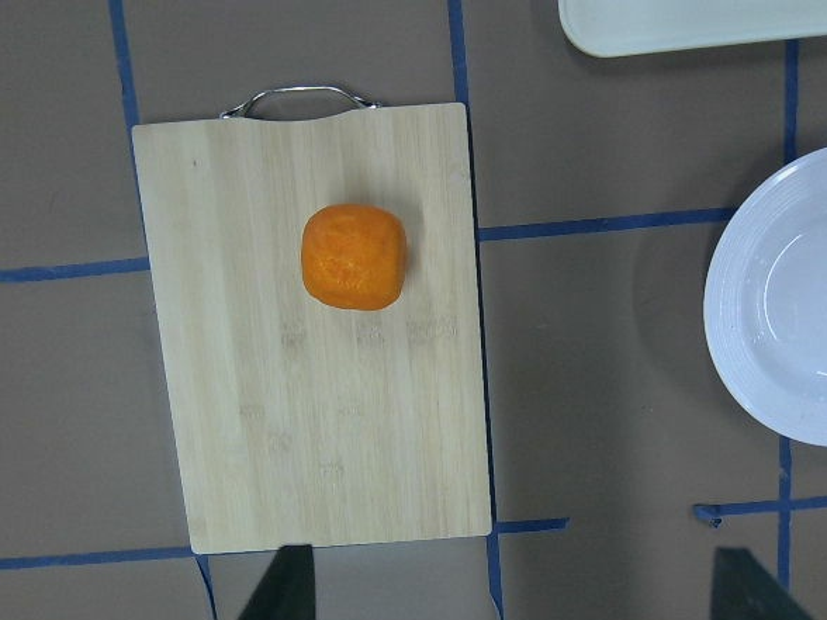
**Relative to where the hand is now, is the orange at (355, 242) left or right?**
left

**Would the white round plate at (802, 301) remain out ahead of the end effector after it moves 0.18 m forward?**
Yes

**Estimate the left/right move needed to align the gripper with the white round plate at (802, 301). (in m) A rough figure will do.**
0.25 right

**How much up-down offset separates the white round plate at (802, 301) from the TCP's approach line in the tool frame in m? A rough figure will do.**
0.05 up

**what's the forward distance to the orange at (355, 242) from the fingertips along the gripper's pointing direction
(in m) A rough figure will do. Leave out the unit.**
0.27

